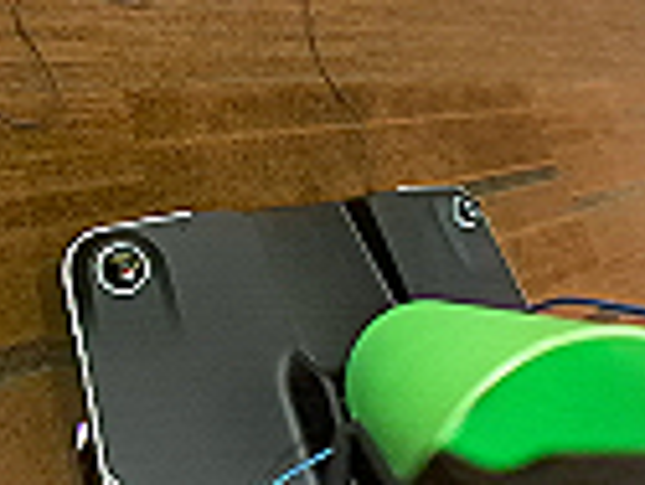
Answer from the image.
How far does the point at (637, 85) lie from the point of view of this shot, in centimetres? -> Around 201.2 cm.
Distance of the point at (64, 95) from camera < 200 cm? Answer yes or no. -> yes
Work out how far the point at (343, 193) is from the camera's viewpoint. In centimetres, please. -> Estimated at 103.1 cm.
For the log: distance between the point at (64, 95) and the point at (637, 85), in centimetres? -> About 216.1 cm, straight-line.
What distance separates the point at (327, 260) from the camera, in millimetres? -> The point at (327, 260) sits about 626 mm away.
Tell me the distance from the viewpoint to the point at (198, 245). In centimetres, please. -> Its depth is about 52.2 cm.
